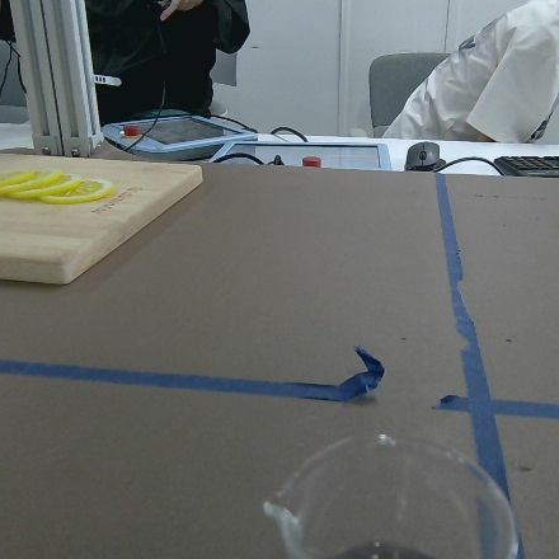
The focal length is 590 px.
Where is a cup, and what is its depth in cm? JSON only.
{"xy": [380, 496], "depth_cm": 20.9}
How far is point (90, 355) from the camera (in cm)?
28.9
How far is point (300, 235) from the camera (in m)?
0.45
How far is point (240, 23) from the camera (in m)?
1.62
